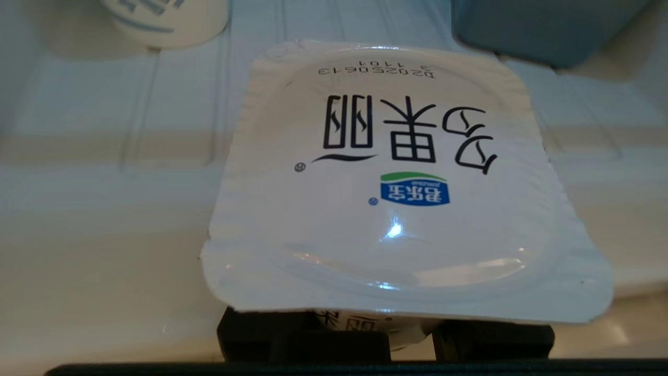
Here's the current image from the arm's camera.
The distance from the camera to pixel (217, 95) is 0.194m.
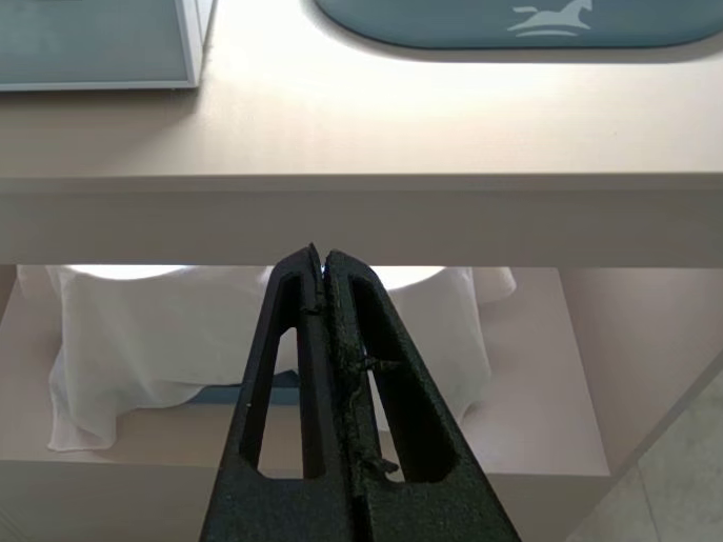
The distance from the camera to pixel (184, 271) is 0.695m.
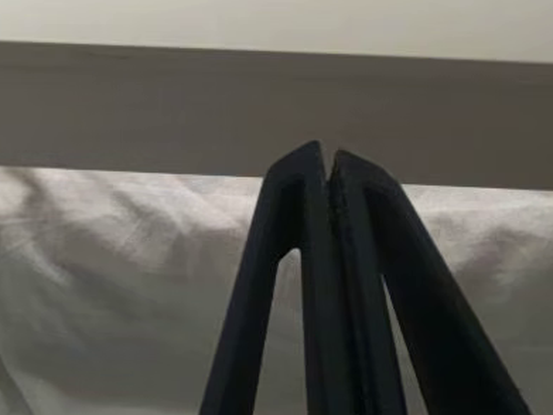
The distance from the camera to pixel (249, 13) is 0.457m.
